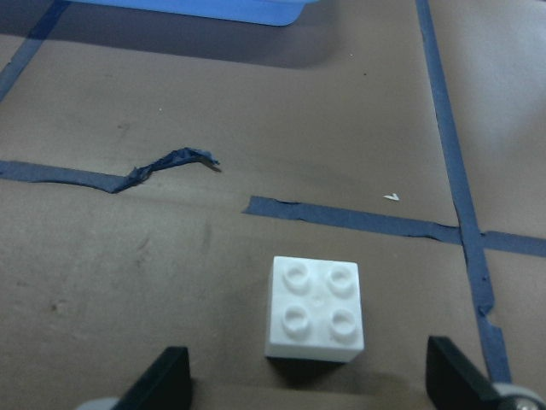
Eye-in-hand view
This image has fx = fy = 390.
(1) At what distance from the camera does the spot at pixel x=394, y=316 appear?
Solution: Along the camera's viewing axis, the spot at pixel x=394, y=316 is 16.0 centimetres out.
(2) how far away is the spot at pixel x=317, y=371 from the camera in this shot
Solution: The depth of the spot at pixel x=317, y=371 is 14.5 centimetres.
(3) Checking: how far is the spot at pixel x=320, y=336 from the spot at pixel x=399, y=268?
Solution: The spot at pixel x=399, y=268 lies at a distance from the spot at pixel x=320, y=336 of about 5.9 centimetres.
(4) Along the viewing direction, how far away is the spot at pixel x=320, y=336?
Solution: The photo places the spot at pixel x=320, y=336 at a depth of 13.0 centimetres.
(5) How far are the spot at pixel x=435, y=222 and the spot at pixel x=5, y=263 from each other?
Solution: Taking depth into account, the spot at pixel x=435, y=222 and the spot at pixel x=5, y=263 are 18.5 centimetres apart.
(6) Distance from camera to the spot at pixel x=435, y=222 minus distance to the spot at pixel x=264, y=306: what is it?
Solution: Behind the spot at pixel x=264, y=306, at a greater camera distance, sits the spot at pixel x=435, y=222, by 3.1 centimetres.
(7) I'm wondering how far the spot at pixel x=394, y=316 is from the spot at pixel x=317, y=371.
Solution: Straight-line distance, the spot at pixel x=317, y=371 to the spot at pixel x=394, y=316: 3.9 centimetres.
